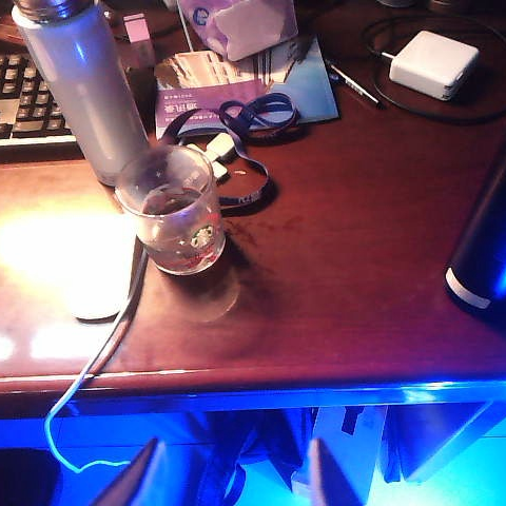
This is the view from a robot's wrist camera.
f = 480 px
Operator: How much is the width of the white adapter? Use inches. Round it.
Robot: approx. 3 in
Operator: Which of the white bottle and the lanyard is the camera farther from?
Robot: the lanyard
